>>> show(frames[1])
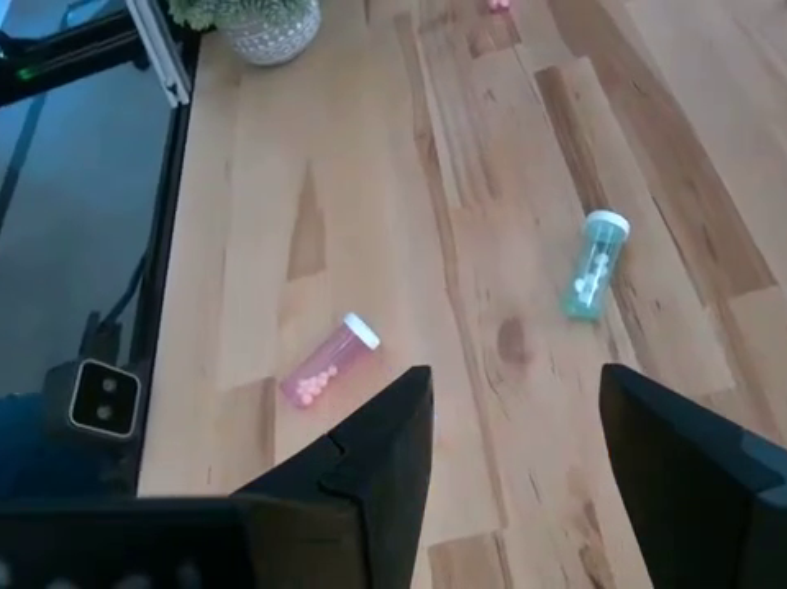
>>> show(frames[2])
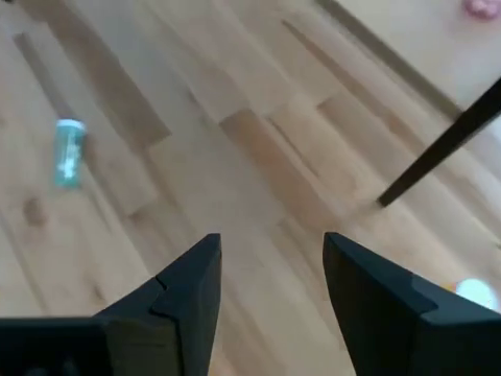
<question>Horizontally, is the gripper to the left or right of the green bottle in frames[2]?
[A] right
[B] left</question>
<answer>A</answer>
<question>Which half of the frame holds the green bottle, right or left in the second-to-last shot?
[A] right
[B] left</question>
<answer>A</answer>
